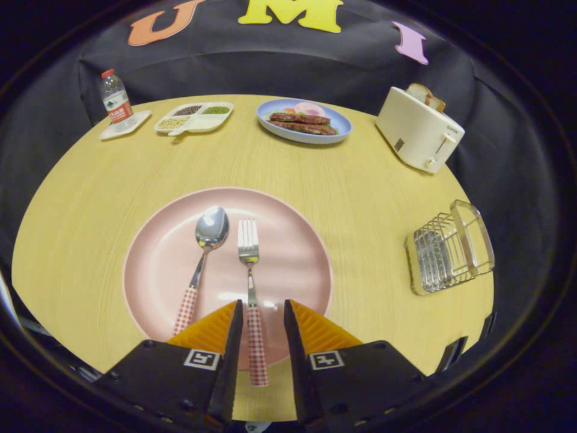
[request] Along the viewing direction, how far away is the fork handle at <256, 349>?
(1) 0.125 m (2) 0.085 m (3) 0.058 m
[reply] 1
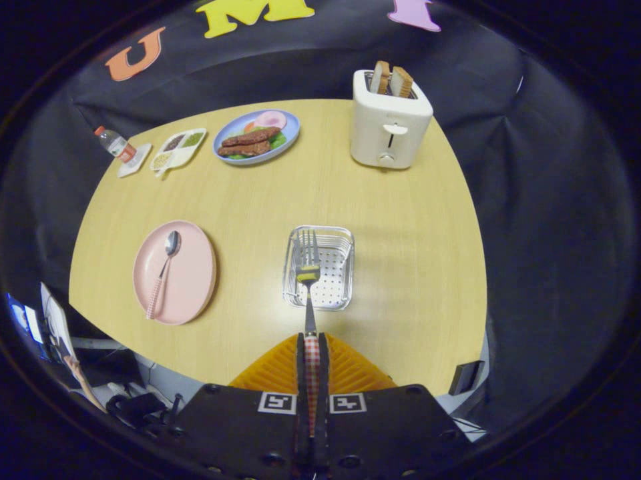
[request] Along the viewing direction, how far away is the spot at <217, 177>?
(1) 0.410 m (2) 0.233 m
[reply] 1
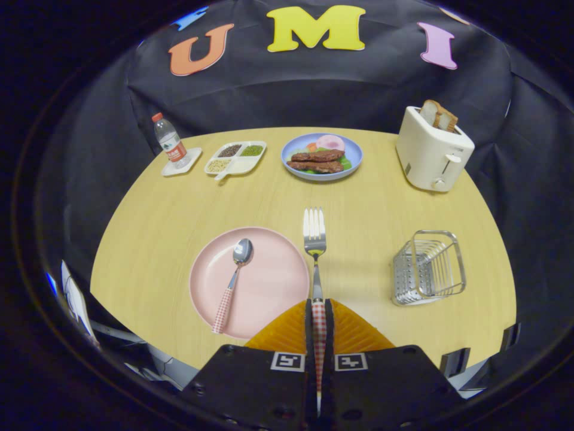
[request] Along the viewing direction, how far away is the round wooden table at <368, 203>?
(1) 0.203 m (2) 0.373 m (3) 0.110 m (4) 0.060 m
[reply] 2
